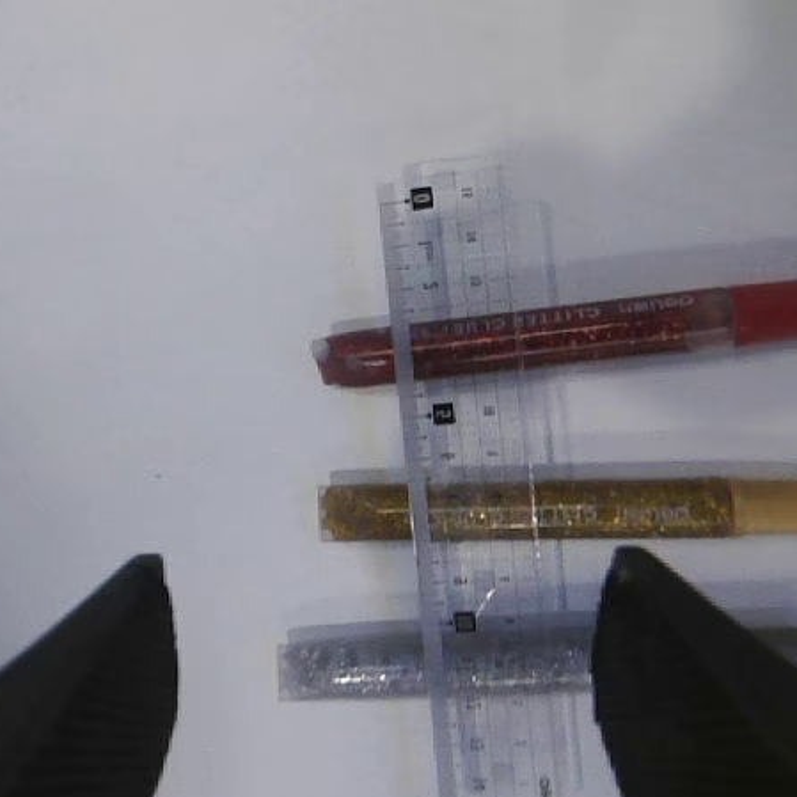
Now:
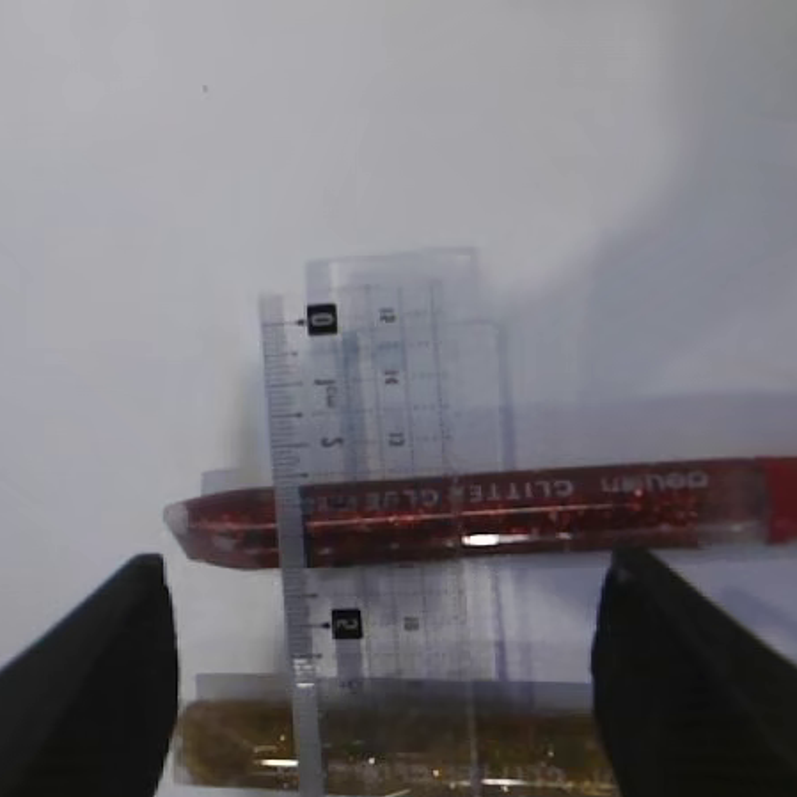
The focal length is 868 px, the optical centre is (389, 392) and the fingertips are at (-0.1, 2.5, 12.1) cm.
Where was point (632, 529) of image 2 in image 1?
[641, 338]
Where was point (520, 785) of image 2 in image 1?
[565, 524]
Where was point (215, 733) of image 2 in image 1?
[350, 502]
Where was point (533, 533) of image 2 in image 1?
[572, 344]
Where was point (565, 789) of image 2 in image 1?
[596, 525]
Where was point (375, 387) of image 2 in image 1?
[460, 245]
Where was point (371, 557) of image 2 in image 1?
[460, 367]
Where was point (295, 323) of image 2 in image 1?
[403, 202]
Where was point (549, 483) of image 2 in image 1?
[582, 310]
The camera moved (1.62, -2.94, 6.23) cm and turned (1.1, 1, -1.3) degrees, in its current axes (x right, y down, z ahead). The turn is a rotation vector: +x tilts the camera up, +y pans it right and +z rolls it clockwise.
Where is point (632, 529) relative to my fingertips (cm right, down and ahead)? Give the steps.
Match in image 1: (641, 338)
Lens distortion: small
Without the rotation = (641, 338) rotated by (-1.1, -1, 1.3) degrees = (625, 360)
Shift in y = 360 - 529 = -169 px
Pixels from centre = 360 - 392 = -32 px
Depth = (focal length · move down - pixels from centre · move ahead) / shift = (868 · (-2.94) - (-32) · 6.23) / (-169) = (-2551.92 - (-199.36)) / (-169) = -2352.56 / (-169) = 13.9 cm
Right of the camera = (x - centre x) · depth / focal length = (632 - 389) · 13.9 / 868 = 3.9 cm
Down from the camera = (y - centre y) · depth / focal length = (529 - 392) · 13.9 / 868 = 2.2 cm
From the fingertips = (right, down, depth) - fingertips = (3.9, 2.2, 13.9) - (-0.1, 2.5, 12.1) = (4.0, -0.3, 1.8) cm
Between the fingers? no
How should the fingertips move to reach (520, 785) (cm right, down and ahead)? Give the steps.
Match in image 1: (565, 524)
Lens distortion: small
Without the rotation = (565, 524) rotated by (-1.1, -1, 1.3) degrees = (547, 544)
Shift in y = 544 - 785 = -241 px
Pixels from centre = 544 - 392 = 152 px
Depth = (focal length · move down - pixels from centre · move ahead) / shift = (868 · (-2.94) - 152 · 6.23) / (-241) = (-2551.92 - 946.96) / (-241) = -3498.88 / (-241) = 14.5 cm
Right of the camera = (x - centre x) · depth / focal length = (520 - 389) · 14.5 / 868 = 2.2 cm
Down from the camera = (y - centre y) · depth / focal length = (785 - 392) · 14.5 / 868 = 6.6 cm
From the fingertips = (right, down, depth) - fingertips = (2.2, 6.6, 14.5) - (-0.1, 2.5, 12.1) = (2.3, 4.1, 2.4) cm
Between the fingers? no
